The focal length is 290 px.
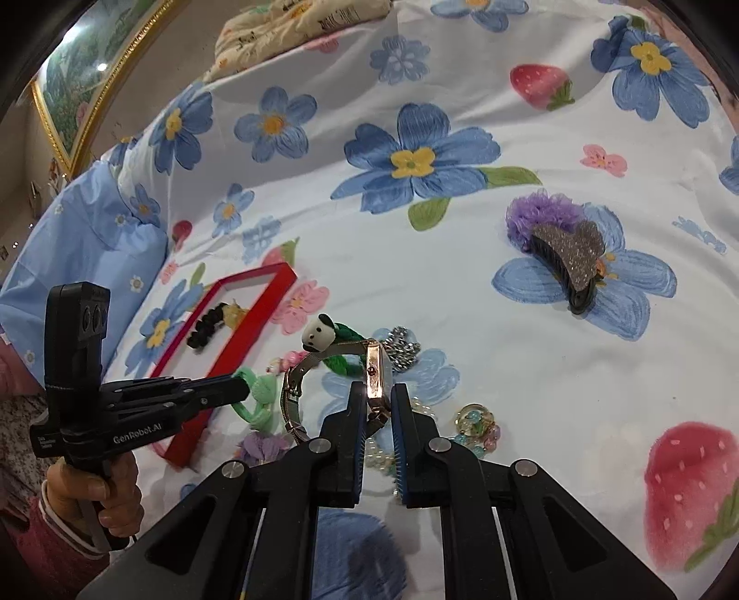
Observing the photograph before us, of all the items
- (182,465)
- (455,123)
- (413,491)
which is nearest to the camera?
(413,491)

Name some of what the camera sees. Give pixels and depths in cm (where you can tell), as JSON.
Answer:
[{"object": "blue pillow", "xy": [83, 240]}, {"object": "wristwatch", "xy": [375, 374], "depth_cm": 13.0}, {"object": "bead bracelet", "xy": [476, 425]}]

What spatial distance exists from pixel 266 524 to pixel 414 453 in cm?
4.6

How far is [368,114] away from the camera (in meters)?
0.419

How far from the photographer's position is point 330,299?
0.988ft

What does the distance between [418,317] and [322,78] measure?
486 mm

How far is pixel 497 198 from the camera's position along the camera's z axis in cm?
29.9

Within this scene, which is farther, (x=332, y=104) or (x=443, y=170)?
(x=332, y=104)

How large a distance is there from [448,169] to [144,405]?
0.447 metres

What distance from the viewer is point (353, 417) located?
93mm

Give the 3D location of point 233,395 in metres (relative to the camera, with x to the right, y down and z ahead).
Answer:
(-0.102, 0.057, 0.181)

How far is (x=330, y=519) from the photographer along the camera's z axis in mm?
131

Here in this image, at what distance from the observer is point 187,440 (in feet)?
0.744

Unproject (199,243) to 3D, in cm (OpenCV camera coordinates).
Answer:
(-44.6, -18.5, 60.3)

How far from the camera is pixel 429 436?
0.082 m

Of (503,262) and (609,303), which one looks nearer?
(609,303)

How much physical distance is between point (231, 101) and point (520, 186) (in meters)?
0.569

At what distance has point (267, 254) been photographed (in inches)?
17.97
